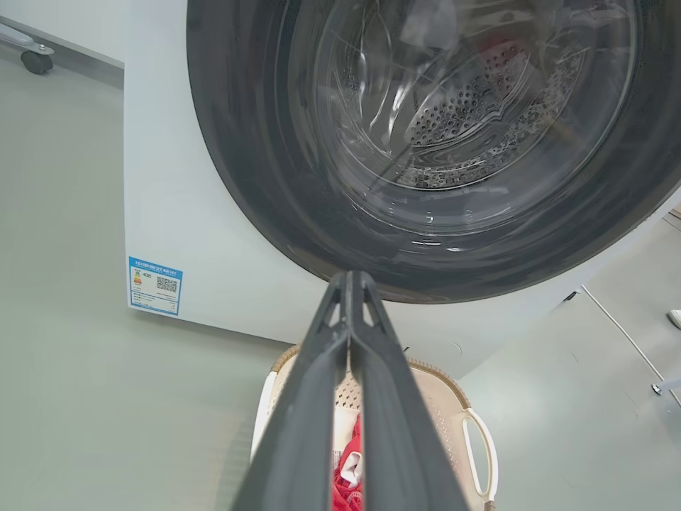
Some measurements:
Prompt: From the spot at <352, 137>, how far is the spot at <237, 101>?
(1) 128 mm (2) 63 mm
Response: (1)

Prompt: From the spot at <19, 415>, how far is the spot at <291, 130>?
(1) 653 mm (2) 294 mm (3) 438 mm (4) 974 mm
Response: (3)

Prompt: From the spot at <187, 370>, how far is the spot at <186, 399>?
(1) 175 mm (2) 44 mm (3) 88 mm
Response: (2)

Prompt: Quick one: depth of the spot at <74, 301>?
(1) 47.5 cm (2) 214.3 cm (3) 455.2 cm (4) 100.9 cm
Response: (1)

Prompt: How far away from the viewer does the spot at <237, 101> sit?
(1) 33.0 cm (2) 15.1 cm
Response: (1)

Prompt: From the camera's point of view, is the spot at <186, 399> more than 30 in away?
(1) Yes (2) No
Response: (2)

